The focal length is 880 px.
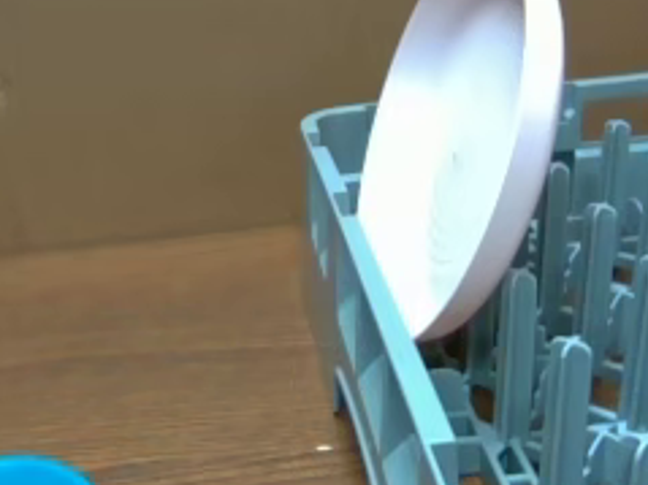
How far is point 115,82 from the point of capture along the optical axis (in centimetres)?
57.8

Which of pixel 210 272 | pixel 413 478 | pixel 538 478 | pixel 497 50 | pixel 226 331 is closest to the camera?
pixel 413 478

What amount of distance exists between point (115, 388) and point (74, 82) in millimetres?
228

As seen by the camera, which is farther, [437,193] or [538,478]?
[437,193]

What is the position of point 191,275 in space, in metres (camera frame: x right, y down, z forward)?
(-0.088, 0.021, 0.570)

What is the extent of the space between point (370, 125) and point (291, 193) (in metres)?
0.120

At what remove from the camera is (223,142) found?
606 millimetres

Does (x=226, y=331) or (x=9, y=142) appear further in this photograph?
(x=9, y=142)

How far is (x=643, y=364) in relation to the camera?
1.215 ft

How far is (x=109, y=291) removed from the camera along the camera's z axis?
55.6cm

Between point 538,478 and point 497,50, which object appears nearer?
point 538,478

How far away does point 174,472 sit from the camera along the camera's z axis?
388 mm

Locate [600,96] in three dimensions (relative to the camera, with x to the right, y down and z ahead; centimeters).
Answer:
(15.8, -8.5, 54.3)

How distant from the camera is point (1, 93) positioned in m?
0.570

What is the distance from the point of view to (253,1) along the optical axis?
1.870 feet

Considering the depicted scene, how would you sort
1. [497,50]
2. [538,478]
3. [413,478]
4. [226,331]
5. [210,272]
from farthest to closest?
[210,272]
[226,331]
[497,50]
[538,478]
[413,478]

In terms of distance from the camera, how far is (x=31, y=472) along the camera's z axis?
36.6 cm

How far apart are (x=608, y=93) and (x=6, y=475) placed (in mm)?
395

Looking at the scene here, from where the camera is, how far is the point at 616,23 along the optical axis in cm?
61.2

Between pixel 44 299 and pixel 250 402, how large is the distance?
18.7 centimetres

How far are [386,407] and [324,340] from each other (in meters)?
0.169

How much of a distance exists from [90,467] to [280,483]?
0.294ft

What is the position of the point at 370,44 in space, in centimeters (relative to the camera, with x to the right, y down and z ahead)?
(2.8, -13.0, 59.3)
